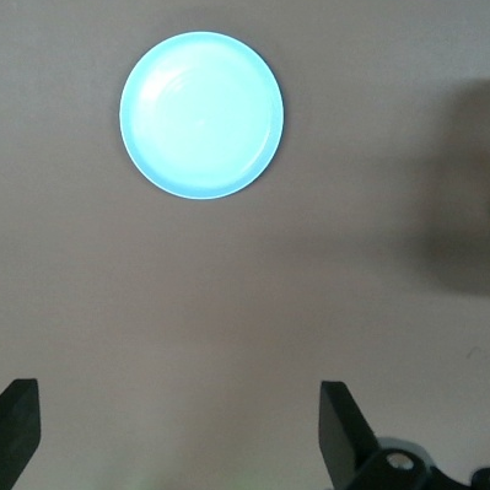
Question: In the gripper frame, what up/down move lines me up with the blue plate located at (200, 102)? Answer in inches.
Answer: 6.7in up

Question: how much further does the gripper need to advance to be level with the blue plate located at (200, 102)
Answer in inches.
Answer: 15.5in

